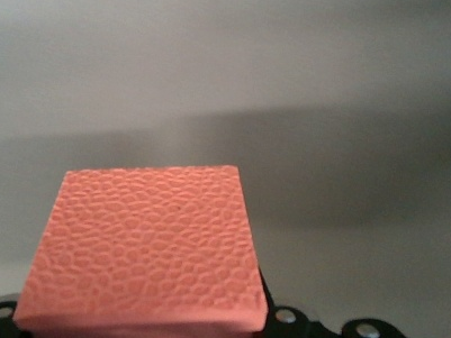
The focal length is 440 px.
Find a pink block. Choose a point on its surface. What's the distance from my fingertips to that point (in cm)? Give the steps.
Where the fingertips would meet: pixel (156, 286), depth ≈ 16.4 cm
Pink block: pixel (143, 293), depth ≈ 10.5 cm
Ahead = object depth - fingertip depth = 10.5 - 16.4 = -5.9 cm
Right of the fingertips ≈ 0.1 cm
Down from the fingertips ≈ -2.1 cm
Straight-line distance = √(ahead² + right² + down²) = √((-5.9)² + 0.1² + (-2.1)²) = 6.3 cm
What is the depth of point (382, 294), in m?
0.274
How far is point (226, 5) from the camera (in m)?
0.213
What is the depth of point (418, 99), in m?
0.230
